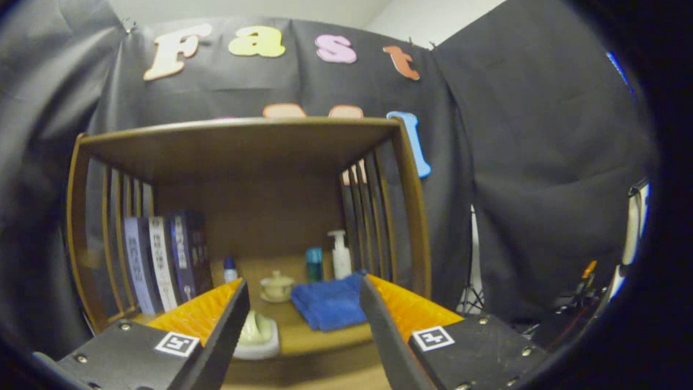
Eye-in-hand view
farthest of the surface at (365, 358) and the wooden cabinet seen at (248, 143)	the wooden cabinet seen at (248, 143)
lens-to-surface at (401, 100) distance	0.975m
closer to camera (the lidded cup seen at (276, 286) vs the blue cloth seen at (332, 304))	the blue cloth
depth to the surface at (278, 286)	0.482m
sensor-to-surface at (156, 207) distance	0.494m
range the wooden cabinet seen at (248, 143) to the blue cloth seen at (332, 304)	0.351m
